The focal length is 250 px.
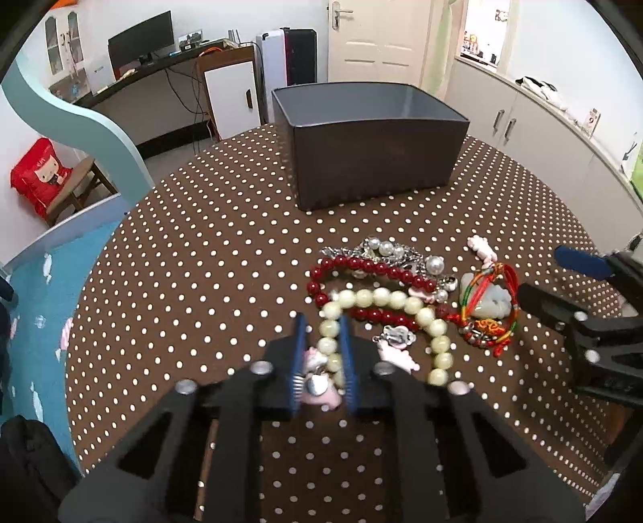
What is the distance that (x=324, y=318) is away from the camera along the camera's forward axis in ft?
0.44

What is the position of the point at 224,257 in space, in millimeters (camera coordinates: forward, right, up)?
(158, -66, 1)

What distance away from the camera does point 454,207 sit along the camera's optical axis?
190 millimetres

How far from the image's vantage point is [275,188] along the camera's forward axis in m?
0.20

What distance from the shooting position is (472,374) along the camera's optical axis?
11.2 cm

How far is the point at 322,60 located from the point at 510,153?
1.58 m

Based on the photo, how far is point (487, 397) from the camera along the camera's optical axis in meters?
0.10

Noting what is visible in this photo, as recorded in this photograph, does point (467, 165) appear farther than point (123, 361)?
Yes

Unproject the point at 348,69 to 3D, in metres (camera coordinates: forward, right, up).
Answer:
(1.516, 0.205, 1.498)

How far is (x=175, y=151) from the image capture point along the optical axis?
1.60m

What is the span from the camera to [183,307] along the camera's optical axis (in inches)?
5.35

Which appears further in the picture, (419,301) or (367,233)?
(367,233)

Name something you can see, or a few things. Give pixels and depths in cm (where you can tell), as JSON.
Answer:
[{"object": "open dark grey box", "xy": [374, 133], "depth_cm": 14.0}, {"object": "pale jade pendant", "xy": [488, 300], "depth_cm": 12.9}, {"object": "cream bead bracelet", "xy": [402, 300]}, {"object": "dark red bead bracelet", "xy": [374, 268]}, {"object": "pink cat charm", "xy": [318, 364], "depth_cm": 11.2}]

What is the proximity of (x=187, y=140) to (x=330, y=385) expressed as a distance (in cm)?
221.2

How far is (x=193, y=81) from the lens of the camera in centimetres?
133.9

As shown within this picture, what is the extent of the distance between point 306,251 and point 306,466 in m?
0.13

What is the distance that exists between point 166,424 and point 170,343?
8.6 cm

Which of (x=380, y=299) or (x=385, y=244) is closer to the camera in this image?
(x=380, y=299)
